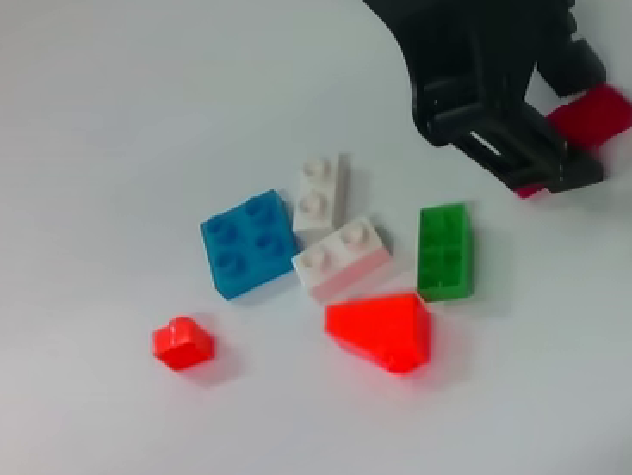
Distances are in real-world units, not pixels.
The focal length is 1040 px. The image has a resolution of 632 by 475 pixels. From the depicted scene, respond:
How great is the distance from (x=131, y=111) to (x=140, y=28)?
4.7 cm

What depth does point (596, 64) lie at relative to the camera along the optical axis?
1.153 feet

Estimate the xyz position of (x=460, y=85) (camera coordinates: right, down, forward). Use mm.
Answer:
(39, -41, 279)

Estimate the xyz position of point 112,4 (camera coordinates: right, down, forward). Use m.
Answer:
(-0.094, -0.109, 0.495)

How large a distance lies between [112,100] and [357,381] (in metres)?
0.187

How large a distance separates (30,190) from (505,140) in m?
0.238

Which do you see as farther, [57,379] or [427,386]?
[57,379]

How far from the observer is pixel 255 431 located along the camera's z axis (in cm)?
35.4

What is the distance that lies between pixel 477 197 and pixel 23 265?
0.626 feet

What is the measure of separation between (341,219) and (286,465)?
0.089 metres

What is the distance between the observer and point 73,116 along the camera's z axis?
1.535 feet

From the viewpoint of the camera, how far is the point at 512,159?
1.016 ft

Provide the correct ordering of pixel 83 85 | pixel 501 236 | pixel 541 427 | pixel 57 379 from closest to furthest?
pixel 541 427, pixel 501 236, pixel 57 379, pixel 83 85

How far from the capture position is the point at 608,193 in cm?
33.9

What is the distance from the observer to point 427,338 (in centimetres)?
34.0

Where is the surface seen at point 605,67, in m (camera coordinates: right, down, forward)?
(0.103, -0.060, 0.362)

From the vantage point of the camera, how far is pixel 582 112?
1.136ft

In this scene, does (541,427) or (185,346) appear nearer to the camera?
(541,427)

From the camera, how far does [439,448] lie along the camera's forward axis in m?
0.323

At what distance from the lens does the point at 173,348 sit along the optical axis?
0.364 m

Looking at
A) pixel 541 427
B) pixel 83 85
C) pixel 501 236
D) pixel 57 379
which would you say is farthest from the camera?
pixel 83 85

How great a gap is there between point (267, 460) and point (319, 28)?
181 mm
